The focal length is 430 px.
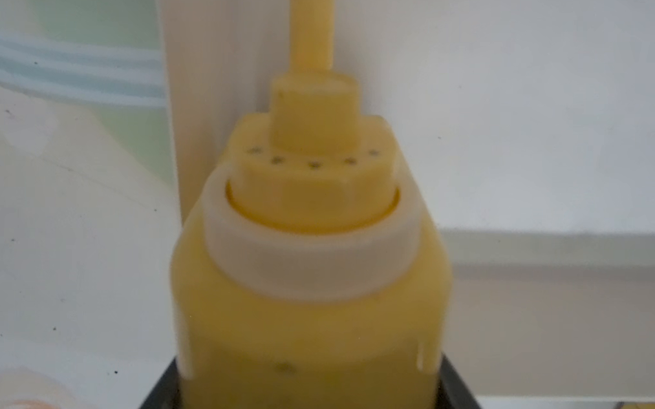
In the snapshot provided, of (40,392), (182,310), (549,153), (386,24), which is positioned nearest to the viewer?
(182,310)

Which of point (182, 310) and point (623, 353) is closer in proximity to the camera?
point (182, 310)

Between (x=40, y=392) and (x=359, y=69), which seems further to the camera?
(x=40, y=392)

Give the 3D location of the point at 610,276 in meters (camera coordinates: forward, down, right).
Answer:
(0.180, 0.024, 0.109)

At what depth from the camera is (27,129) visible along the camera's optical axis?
144mm

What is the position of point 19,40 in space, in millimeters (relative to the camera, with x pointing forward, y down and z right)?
(129, -49, -98)

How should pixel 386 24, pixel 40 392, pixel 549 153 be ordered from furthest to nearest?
pixel 40 392, pixel 549 153, pixel 386 24

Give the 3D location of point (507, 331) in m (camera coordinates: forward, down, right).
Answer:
(0.166, 0.041, 0.064)

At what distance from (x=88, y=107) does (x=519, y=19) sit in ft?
0.46

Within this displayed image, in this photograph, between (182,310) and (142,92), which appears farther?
(142,92)

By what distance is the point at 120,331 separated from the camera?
189mm

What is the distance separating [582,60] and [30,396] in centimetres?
25.7

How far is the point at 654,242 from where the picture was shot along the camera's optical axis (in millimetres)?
171

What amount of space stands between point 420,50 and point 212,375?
10.5 cm

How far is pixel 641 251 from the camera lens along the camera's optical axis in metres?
0.17

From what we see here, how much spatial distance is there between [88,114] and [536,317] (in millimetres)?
173

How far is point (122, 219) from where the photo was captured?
6.40 inches

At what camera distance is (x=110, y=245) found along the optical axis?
0.17m

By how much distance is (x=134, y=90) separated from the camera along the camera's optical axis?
0.452ft

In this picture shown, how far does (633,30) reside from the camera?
0.13 m

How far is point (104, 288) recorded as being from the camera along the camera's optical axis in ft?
0.58
